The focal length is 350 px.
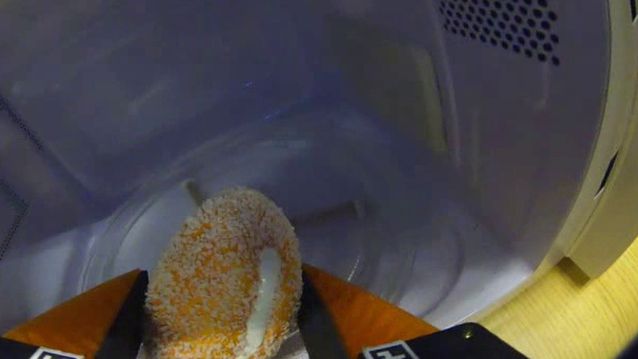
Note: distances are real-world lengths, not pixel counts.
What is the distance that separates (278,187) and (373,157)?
7.1 centimetres

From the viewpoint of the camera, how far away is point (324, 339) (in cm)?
10.2

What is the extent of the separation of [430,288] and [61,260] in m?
0.252

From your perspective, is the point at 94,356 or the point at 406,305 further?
the point at 406,305

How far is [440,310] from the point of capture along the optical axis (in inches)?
5.51

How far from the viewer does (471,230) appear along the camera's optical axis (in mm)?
168

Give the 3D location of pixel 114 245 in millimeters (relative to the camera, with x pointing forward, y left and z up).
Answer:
(218, 150, -64)

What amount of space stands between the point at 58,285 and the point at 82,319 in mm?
147

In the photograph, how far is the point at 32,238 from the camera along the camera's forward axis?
192 millimetres

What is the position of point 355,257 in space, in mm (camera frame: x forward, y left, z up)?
(180, -22, -48)

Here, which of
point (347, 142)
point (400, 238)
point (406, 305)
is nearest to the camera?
point (406, 305)

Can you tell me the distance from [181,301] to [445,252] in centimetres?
12.7

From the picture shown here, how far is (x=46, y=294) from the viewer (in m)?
0.167

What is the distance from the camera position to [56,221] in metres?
0.218

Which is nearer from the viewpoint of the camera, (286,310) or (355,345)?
(355,345)

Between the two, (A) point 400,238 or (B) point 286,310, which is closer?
(B) point 286,310

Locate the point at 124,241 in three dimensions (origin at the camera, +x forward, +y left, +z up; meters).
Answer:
(0.220, 0.141, -0.059)

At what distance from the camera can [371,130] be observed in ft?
0.835

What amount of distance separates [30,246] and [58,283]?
0.143ft

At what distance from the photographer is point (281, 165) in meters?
0.254

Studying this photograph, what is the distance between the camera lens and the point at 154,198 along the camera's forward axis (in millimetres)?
253

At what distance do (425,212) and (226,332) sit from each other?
13.0 centimetres

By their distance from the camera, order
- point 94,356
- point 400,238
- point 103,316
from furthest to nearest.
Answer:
point 400,238 > point 103,316 > point 94,356
